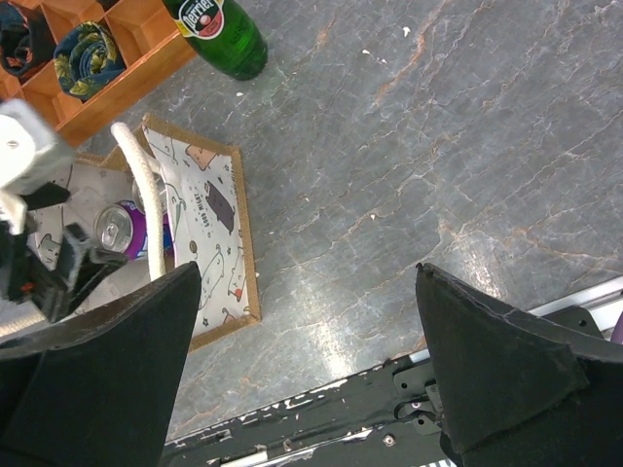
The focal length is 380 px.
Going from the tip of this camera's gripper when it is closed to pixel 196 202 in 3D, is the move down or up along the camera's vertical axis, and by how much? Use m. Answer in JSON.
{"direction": "up", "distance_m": 0.048}

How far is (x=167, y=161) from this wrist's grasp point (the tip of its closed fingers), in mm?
238

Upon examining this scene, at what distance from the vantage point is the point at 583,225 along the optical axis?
1.180ft

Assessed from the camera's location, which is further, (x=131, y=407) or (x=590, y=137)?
(x=590, y=137)

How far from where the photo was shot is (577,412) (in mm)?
61

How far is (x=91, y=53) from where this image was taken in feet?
1.624

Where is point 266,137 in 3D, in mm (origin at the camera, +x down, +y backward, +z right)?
(-118, -461, -55)

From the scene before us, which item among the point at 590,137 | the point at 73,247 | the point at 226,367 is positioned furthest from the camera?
the point at 226,367

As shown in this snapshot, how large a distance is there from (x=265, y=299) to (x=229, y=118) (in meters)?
0.230

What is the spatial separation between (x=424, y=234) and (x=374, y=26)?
239mm

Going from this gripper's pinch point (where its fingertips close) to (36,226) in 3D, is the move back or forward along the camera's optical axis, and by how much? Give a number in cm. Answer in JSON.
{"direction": "forward", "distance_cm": 10.7}

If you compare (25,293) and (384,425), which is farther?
(384,425)

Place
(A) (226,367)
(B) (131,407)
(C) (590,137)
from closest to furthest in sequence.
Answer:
(B) (131,407) → (C) (590,137) → (A) (226,367)

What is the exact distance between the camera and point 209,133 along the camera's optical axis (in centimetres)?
48.5

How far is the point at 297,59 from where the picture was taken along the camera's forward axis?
450 millimetres

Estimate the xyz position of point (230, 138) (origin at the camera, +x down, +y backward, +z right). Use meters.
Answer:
(-0.121, -0.476, -0.102)

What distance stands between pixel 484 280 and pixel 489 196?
0.087 meters

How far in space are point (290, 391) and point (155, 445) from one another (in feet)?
1.204

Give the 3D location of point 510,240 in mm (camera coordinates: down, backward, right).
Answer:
(6, -379, 200)

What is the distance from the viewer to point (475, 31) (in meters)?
0.390

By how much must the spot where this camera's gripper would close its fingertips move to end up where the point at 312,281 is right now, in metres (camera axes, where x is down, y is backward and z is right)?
(0.038, -0.293, 0.004)

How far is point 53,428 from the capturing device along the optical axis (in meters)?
0.066

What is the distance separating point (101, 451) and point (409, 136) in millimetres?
392

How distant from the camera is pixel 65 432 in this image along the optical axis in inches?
2.73

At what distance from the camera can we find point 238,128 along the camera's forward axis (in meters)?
0.473

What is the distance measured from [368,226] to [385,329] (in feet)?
0.377

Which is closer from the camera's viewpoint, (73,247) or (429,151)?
(73,247)
